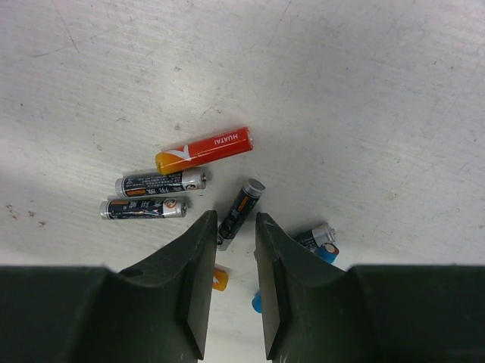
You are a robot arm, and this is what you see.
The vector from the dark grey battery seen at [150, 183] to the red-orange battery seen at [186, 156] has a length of 2.3 centimetres.
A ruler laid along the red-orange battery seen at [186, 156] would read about 4.2 centimetres.
